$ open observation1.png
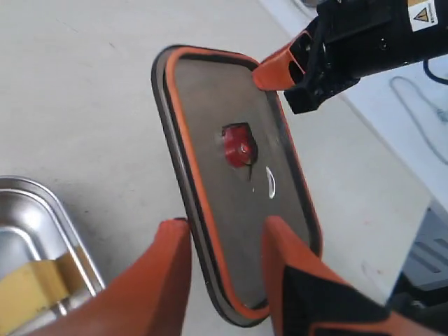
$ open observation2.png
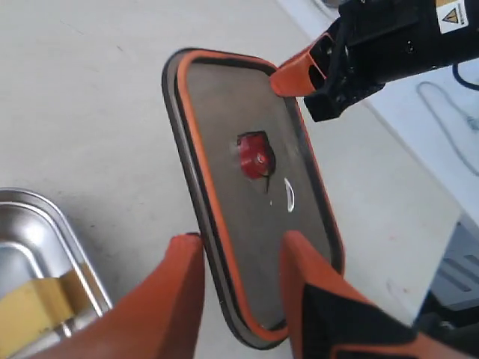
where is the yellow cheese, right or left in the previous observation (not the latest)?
Left.

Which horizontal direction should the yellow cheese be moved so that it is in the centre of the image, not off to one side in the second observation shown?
Right.

